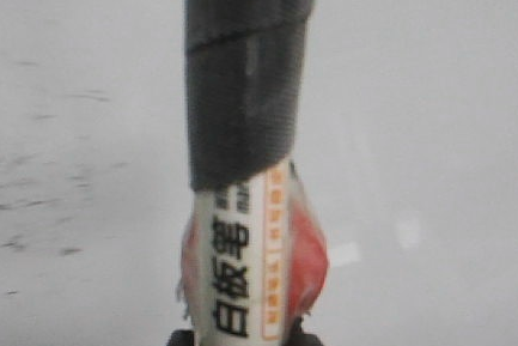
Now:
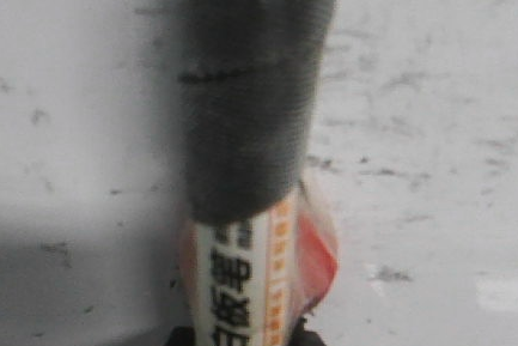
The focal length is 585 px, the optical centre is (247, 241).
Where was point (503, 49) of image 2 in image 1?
[60, 138]
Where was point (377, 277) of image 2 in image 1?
[62, 253]
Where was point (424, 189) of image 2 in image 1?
[60, 205]
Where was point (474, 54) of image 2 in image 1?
[49, 142]
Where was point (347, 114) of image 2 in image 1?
[4, 181]
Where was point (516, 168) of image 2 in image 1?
[98, 184]
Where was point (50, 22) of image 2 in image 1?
out of view
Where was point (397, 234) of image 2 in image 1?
[60, 229]
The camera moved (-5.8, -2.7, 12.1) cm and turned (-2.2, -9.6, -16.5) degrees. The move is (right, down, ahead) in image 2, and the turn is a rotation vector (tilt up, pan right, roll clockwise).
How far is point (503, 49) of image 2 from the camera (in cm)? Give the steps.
In image 1: (60, 138)
Lens distortion: small
Without the rotation = (60, 138) rotated by (2.2, 9.6, 16.5) degrees = (200, 85)
Shift in x = 200 - 503 = -303 px
Pixels from centre = 200 - 247 = -47 px
Depth = (focal length · move right - pixels from centre · move ahead) / shift = (585 · (-5.8) - (-47) · 12.1) / (-303) = (-3393 - (-568.7)) / (-303) = -2824.3 / (-303) = 9.3 cm
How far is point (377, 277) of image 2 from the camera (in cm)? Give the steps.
In image 1: (62, 253)
Lens distortion: small
Without the rotation = (62, 253) rotated by (2.2, 9.6, 16.5) degrees = (171, 193)
Shift in x = 171 - 377 = -206 px
Pixels from centre = 171 - 247 = -76 px
Depth = (focal length · move right - pixels from centre · move ahead) / shift = (585 · (-5.8) - (-76) · 12.1) / (-206) = (-3393 - (-919.6)) / (-206) = -2473.4 / (-206) = 12.0 cm
